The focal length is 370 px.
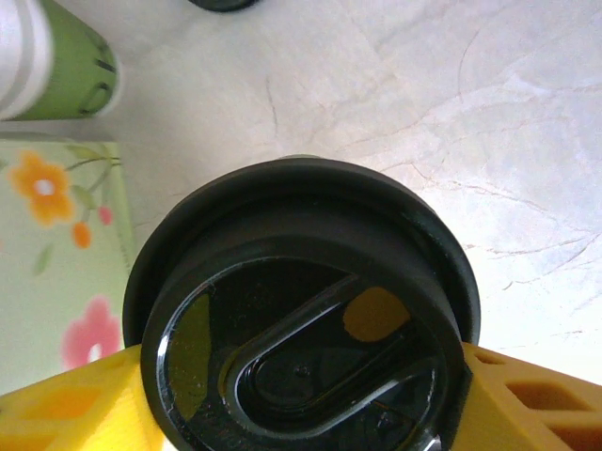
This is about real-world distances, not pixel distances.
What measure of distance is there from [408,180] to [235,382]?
236mm

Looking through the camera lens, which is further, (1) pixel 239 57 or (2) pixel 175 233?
(1) pixel 239 57

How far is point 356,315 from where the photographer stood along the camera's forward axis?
0.08 metres

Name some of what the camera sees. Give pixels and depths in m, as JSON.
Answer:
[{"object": "black lid", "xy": [301, 311], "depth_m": 0.082}]

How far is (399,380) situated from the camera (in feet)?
0.27

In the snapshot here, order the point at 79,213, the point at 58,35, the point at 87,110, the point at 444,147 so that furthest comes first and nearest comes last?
the point at 444,147
the point at 87,110
the point at 79,213
the point at 58,35

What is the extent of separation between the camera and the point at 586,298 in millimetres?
298

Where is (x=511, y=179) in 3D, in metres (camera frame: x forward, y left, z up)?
(0.281, -0.165, 0.036)

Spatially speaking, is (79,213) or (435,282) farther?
(79,213)

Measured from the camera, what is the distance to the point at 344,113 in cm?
27.7

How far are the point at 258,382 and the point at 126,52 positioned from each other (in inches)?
10.96

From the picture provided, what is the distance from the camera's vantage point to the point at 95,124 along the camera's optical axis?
0.948ft

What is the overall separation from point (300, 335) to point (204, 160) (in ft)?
0.76

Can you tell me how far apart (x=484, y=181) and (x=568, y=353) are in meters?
0.17

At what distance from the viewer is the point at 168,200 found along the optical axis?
29.9 centimetres

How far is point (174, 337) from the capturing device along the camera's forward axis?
0.266 ft

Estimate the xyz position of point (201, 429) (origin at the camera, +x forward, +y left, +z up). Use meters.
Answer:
(0.089, 0.023, -0.049)

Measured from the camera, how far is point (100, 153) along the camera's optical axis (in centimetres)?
26.6
